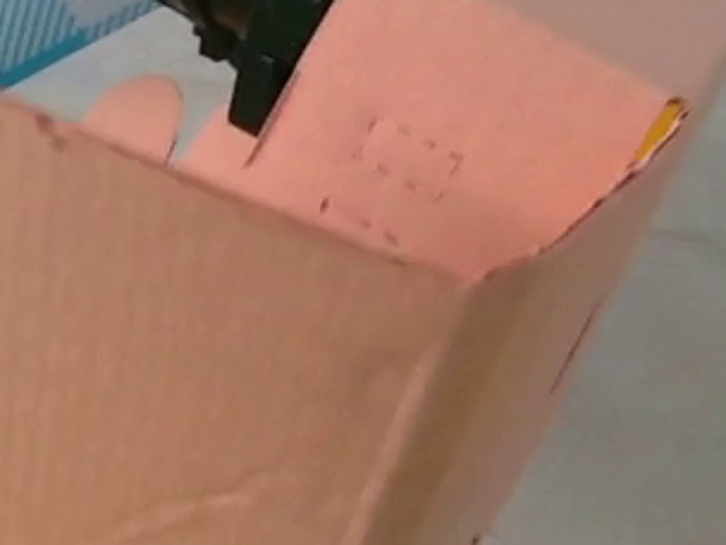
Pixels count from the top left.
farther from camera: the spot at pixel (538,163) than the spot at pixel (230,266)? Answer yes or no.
yes

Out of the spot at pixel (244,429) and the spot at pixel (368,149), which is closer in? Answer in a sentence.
It looks like the spot at pixel (244,429) is nearer.

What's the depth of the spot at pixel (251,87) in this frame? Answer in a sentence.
The spot at pixel (251,87) sits about 23.0 cm away.

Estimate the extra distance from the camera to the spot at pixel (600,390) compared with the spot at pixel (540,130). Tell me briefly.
25.7 cm more distance.

